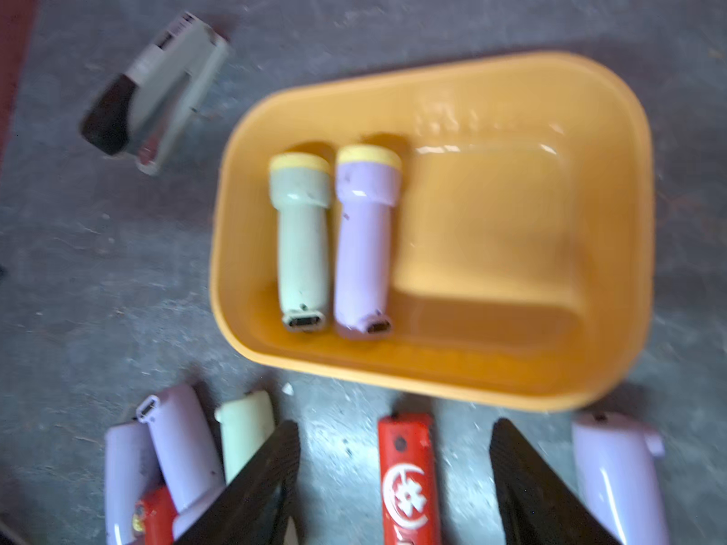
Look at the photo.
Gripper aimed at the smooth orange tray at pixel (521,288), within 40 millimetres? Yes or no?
no
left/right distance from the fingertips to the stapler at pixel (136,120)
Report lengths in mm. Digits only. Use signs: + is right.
-239
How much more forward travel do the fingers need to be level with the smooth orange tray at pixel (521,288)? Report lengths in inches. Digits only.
4.5
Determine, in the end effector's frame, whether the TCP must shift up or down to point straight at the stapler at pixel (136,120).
up
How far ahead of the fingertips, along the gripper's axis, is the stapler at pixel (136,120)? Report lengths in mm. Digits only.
247
